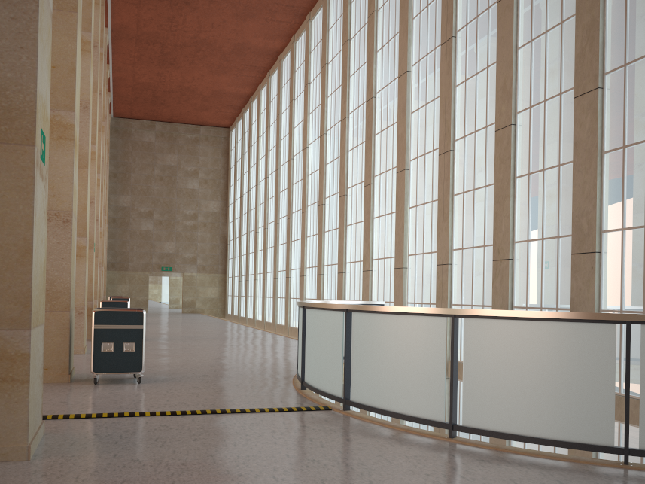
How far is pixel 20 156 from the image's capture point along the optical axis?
7.54 metres

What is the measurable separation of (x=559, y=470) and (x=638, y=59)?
9.49 m

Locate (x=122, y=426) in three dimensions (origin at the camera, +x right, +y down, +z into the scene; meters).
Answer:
(-2.83, 2.60, 9.26)

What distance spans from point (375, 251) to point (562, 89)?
39.6 ft

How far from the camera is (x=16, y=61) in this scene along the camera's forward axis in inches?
300

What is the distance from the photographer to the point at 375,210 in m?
26.9

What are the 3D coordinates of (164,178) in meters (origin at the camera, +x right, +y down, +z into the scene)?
(-14.35, -5.70, 61.11)

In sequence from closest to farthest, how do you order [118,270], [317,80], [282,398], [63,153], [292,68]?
[282,398] → [63,153] → [317,80] → [292,68] → [118,270]

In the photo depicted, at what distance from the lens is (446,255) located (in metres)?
20.5

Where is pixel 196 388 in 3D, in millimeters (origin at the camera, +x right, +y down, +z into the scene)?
(-2501, 2918, 13088)

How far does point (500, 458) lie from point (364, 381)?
294cm

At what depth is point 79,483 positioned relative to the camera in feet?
21.1

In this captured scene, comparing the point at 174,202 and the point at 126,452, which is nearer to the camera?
the point at 126,452

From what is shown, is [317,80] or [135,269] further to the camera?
[135,269]

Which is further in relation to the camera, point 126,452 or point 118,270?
point 118,270

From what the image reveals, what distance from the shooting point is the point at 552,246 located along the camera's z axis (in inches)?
621

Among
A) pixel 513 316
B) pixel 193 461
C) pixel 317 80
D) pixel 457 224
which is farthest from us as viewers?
pixel 317 80

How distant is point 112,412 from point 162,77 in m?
42.1

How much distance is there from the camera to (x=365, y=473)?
7030mm

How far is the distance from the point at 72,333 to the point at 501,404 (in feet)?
32.5

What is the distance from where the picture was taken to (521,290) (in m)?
16.9

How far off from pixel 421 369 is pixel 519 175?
946 centimetres

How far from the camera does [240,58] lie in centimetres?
4464
